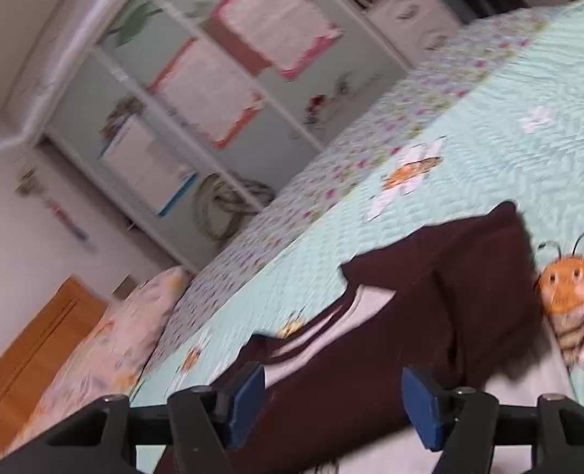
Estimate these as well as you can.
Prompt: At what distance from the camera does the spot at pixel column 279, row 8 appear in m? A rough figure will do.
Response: 2.0

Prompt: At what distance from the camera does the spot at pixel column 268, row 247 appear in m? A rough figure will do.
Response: 1.0

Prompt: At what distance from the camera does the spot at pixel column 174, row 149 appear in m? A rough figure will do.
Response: 2.4

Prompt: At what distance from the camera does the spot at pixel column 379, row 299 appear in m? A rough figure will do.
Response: 0.4

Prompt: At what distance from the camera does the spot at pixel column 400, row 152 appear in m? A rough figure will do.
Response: 0.7

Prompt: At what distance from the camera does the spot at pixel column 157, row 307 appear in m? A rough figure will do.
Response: 1.6

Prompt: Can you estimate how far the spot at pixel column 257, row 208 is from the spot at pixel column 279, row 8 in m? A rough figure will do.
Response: 1.2

